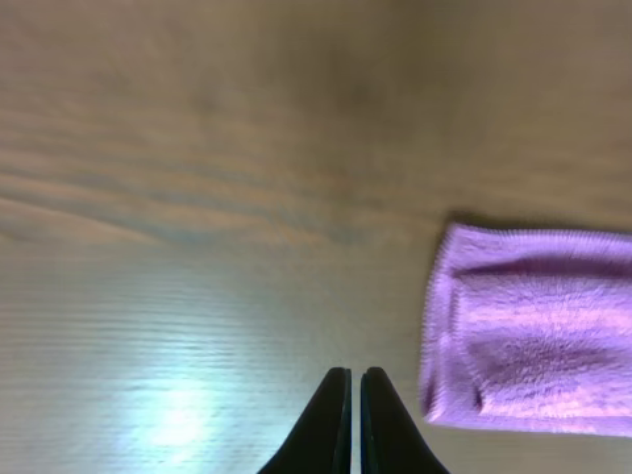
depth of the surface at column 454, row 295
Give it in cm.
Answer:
Around 23.0 centimetres
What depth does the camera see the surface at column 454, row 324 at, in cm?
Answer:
Around 23.1 centimetres
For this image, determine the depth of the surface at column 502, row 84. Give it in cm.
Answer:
Around 22.5 centimetres
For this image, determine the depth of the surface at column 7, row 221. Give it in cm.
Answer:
Around 21.6 centimetres
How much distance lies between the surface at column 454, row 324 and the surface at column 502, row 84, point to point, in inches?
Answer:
Around 5.3 inches
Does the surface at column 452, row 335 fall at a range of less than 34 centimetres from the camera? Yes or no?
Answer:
Yes
